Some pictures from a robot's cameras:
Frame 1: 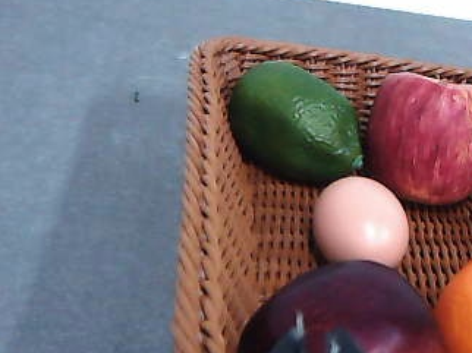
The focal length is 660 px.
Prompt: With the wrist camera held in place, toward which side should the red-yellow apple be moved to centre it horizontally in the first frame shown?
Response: left

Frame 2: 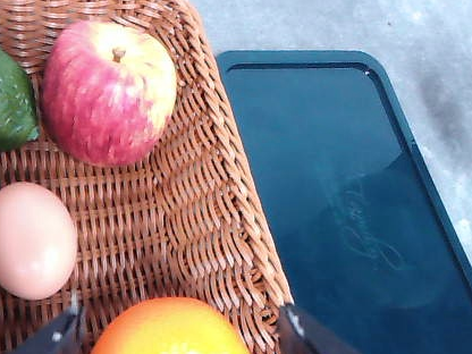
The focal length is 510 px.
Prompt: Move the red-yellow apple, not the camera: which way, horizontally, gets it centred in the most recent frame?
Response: right

